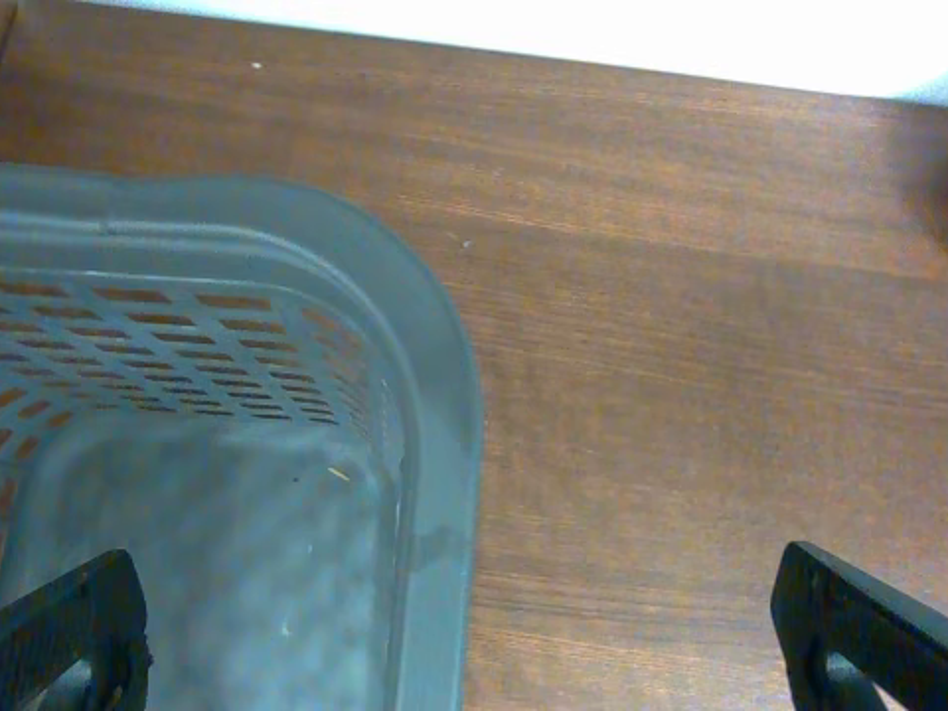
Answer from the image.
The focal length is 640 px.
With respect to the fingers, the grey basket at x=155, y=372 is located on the left.
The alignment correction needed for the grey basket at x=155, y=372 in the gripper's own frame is 0.155 m to the left and 0.076 m down.
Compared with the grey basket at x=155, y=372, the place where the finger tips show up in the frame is lower.
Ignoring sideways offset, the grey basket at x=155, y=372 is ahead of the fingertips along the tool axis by 0.214 m.
